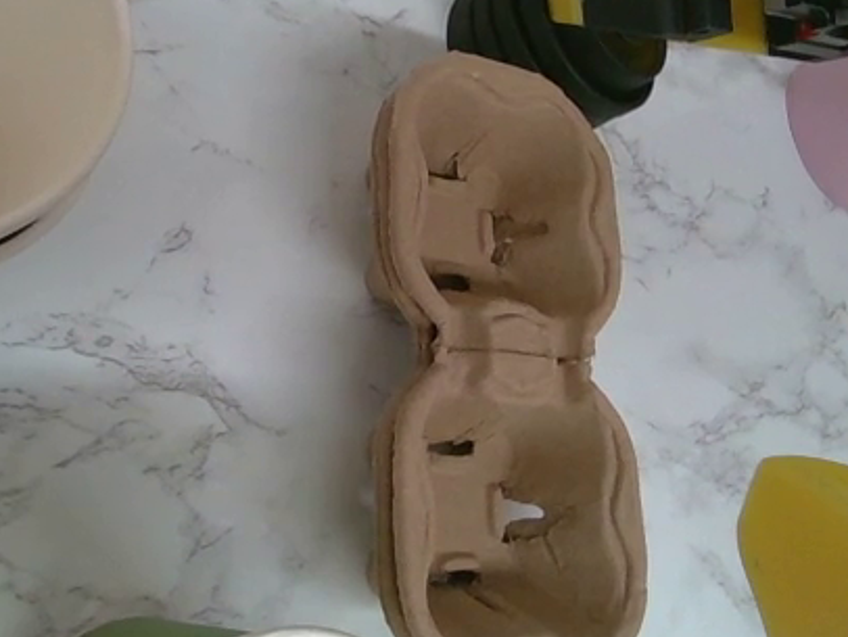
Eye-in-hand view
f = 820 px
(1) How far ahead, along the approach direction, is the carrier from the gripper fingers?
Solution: 15.0 cm
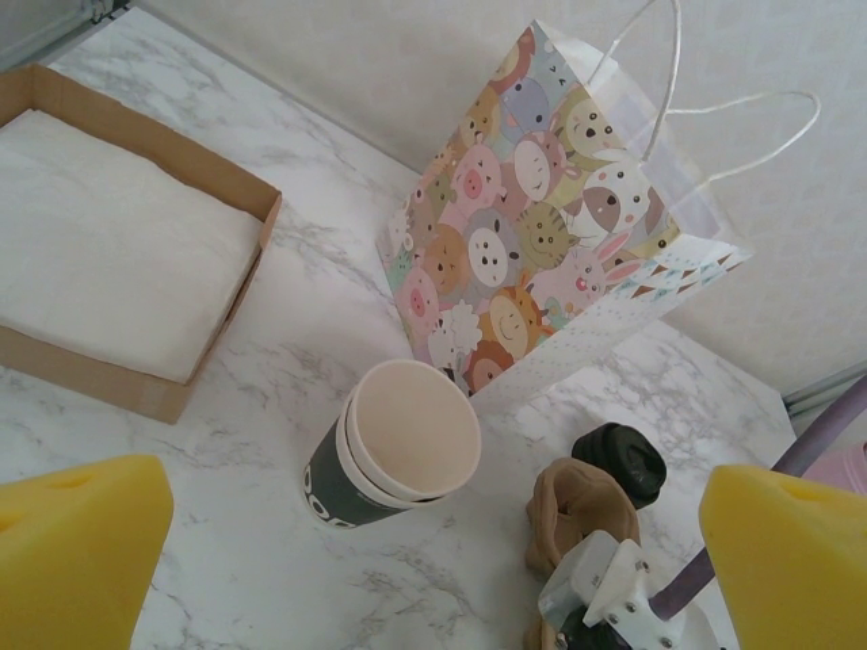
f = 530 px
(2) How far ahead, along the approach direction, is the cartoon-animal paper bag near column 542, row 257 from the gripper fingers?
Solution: 29.3 cm
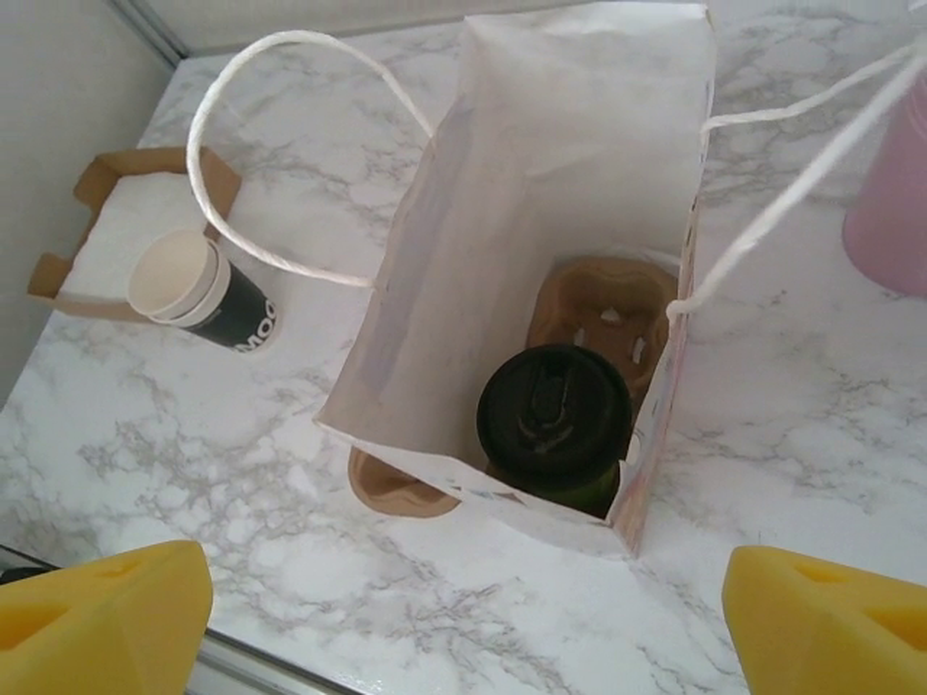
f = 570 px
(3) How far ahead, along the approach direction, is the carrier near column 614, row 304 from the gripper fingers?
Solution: 36.9 cm
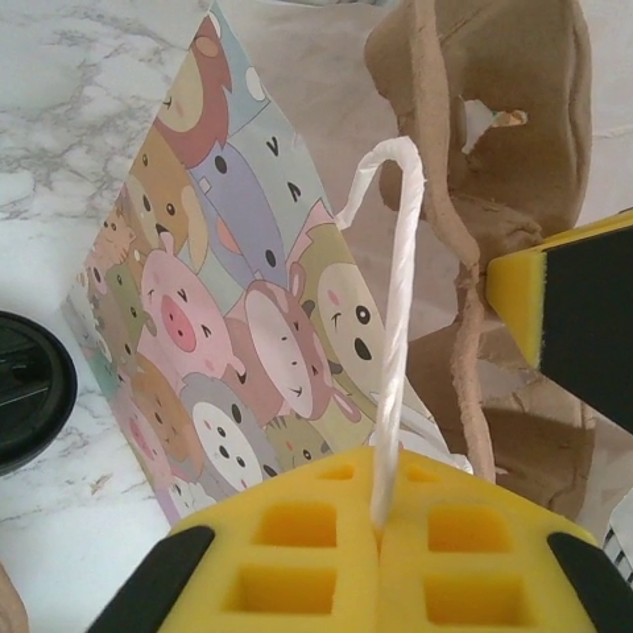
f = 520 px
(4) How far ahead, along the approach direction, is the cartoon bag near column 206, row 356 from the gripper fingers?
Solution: 11.3 cm
